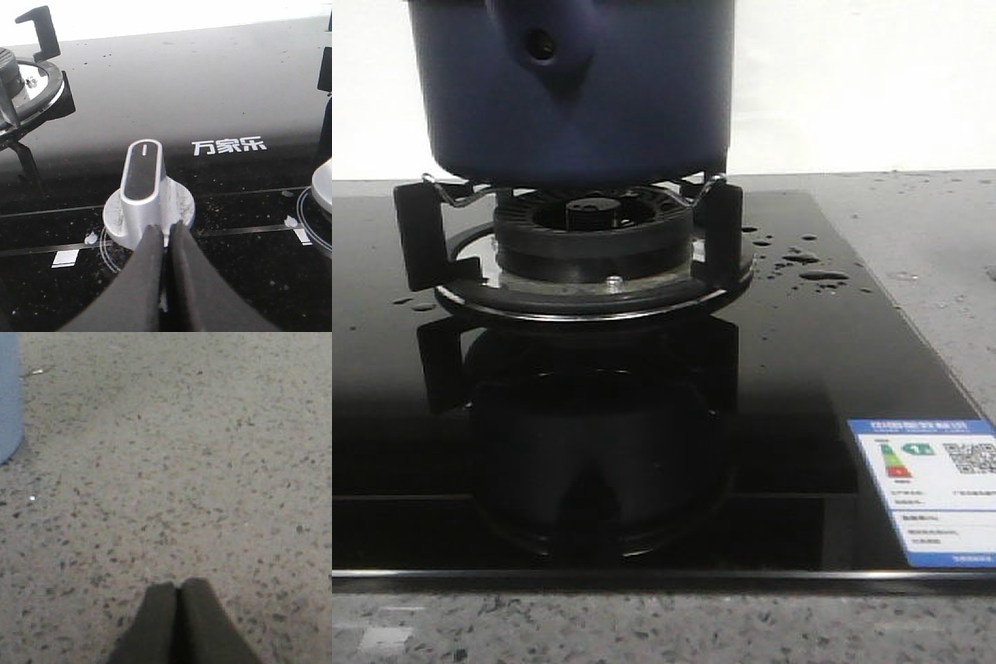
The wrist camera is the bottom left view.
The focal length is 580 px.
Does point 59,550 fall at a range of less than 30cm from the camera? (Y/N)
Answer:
Y
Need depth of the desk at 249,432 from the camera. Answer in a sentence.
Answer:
The desk at 249,432 sits about 22.6cm away.
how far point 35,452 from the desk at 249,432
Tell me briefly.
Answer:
Estimated: 8.2cm.
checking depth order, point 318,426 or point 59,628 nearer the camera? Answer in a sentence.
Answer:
Point 59,628 sits closer.
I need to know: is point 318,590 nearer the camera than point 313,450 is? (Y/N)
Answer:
Y
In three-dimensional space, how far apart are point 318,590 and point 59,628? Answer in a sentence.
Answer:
My estimate is 7.2cm.
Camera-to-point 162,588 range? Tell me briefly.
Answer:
Depth: 11.2cm.
